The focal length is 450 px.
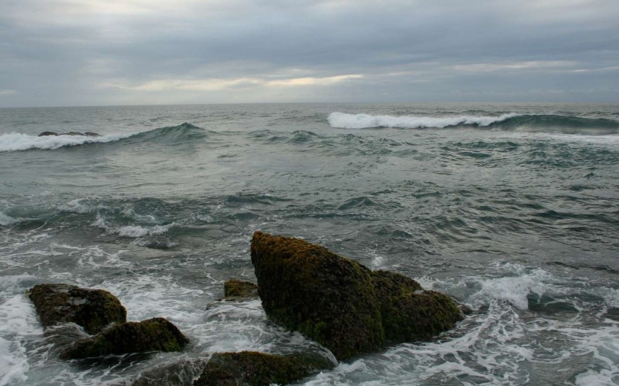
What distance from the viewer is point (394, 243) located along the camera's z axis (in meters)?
8.97

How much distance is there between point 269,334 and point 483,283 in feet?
11.8

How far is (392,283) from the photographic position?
19.3 feet

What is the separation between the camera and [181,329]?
5.42 metres

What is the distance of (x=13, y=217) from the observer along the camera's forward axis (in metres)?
10.5

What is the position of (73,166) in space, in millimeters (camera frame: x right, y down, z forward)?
(-10039, -1146, 19027)

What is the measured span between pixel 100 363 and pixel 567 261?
293 inches

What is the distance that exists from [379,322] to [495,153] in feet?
60.5

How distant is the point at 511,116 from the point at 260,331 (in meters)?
39.0

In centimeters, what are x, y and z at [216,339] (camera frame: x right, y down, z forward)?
(-105, 163, 512)

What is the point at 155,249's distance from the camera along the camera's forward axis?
28.7 feet

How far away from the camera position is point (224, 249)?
8776mm

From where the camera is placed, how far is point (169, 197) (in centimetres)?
1261

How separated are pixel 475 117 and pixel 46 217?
130 ft

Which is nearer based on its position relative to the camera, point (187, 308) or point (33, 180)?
point (187, 308)

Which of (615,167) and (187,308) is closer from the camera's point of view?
(187,308)

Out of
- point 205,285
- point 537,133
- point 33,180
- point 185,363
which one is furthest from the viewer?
point 537,133

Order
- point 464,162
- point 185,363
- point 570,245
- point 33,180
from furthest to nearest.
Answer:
point 464,162
point 33,180
point 570,245
point 185,363

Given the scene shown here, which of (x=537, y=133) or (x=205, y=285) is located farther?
(x=537, y=133)

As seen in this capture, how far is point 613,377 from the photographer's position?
4562 millimetres

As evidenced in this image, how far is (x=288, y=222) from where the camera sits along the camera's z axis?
34.1ft

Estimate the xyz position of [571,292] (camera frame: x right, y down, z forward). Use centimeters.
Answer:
(383, 145, 669)

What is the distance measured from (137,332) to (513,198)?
10722 mm
